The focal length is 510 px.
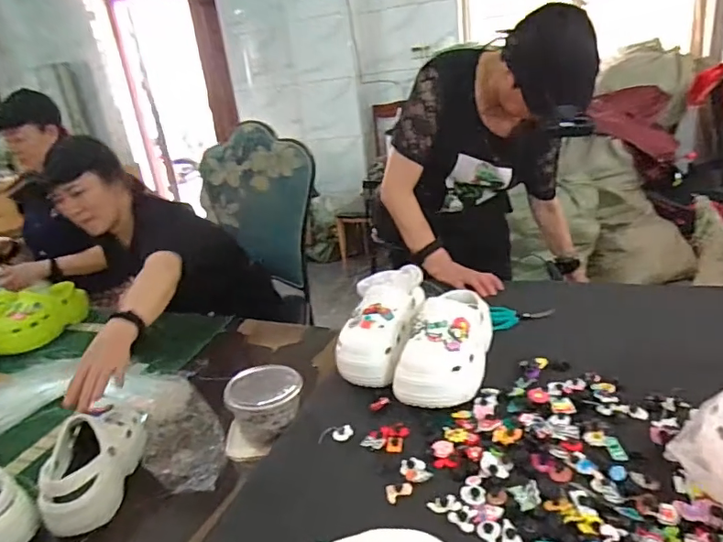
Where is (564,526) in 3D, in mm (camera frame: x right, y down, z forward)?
(204, 257, 514)

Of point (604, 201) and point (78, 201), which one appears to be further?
point (604, 201)

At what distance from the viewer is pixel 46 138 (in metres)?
1.561

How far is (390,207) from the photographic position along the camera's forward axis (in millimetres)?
1165

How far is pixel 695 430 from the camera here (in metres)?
0.568

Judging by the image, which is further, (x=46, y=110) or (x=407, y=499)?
(x=46, y=110)

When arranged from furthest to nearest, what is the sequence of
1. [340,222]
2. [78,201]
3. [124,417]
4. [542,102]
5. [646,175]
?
[340,222] > [646,175] > [78,201] > [542,102] > [124,417]

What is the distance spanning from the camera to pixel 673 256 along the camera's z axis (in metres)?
2.333

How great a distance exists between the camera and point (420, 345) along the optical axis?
72.3 centimetres

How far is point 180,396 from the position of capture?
964 mm

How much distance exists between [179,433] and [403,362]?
423 millimetres

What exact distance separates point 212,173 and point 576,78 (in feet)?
4.360

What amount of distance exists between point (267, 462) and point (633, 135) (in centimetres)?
235.7

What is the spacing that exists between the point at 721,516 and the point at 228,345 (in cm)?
95.3

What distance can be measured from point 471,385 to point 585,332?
30.66 inches

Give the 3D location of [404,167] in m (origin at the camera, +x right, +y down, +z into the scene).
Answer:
(0.098, -0.237, 1.164)

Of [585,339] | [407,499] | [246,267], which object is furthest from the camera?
[246,267]

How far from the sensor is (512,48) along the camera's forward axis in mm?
1015

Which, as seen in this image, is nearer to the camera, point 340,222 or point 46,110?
point 46,110

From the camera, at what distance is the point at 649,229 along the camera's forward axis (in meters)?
2.307

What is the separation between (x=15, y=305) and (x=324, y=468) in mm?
940

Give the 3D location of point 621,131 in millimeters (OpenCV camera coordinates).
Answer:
(1189, -638, 2339)

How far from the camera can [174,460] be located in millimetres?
761
